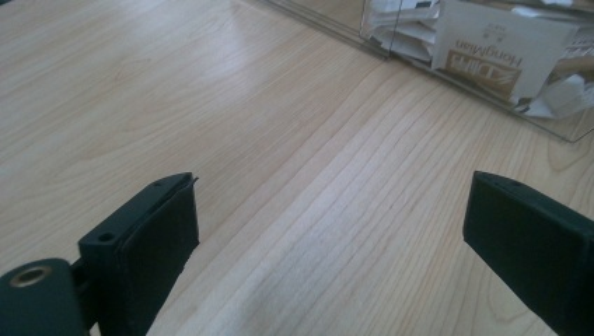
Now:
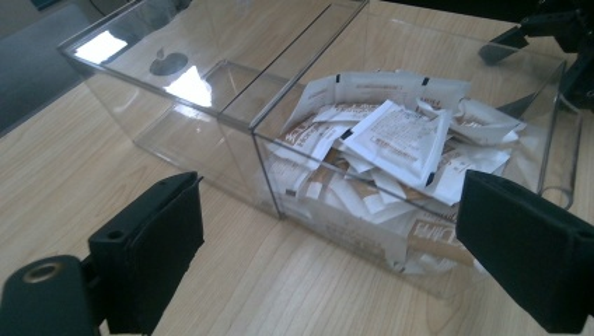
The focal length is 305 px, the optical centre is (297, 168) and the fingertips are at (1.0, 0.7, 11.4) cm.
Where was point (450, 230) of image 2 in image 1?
out of view
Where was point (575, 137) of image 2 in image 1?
out of view
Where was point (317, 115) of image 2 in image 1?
out of view
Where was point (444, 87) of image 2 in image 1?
out of view
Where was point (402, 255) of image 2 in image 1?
[540, 83]
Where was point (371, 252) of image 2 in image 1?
[497, 84]
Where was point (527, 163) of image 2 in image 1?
out of view
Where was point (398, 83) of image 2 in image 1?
out of view
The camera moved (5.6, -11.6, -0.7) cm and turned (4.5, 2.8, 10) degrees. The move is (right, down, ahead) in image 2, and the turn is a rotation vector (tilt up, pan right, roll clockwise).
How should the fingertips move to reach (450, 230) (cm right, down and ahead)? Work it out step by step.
Same point in image 1: out of view, so can't triangulate
Depth ≈ 16.8 cm
Right of the camera = (x − centre x) × depth ÷ focal length = (450 − 297) × 16.8 ÷ 305 = 8.4 cm
Down from the camera = (y − centre y) × depth ÷ focal length = (230 − 168) × 16.8 ÷ 305 = 3.4 cm
Offset = (right, down, depth) − fingertips = (8.4, 3.4, 16.8) − (1.0, 0.7, 11.4) = (7.4, 2.7, 5.4) cm
Between the fingers? no
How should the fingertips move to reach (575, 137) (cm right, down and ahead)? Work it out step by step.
Same point in image 1: out of view, so can't triangulate
Depth ≈ 16.2 cm
Right of the camera = (x − centre x) × depth ÷ focal length = (575 − 297) × 16.2 ÷ 305 = 14.8 cm
Down from the camera = (y − centre y) × depth ÷ focal length = (137 − 168) × 16.2 ÷ 305 = -1.6 cm
Offset = (right, down, depth) − fingertips = (14.8, -1.6, 16.2) − (1.0, 0.7, 11.4) = (13.8, -2.3, 4.8) cm
Between the fingers? no
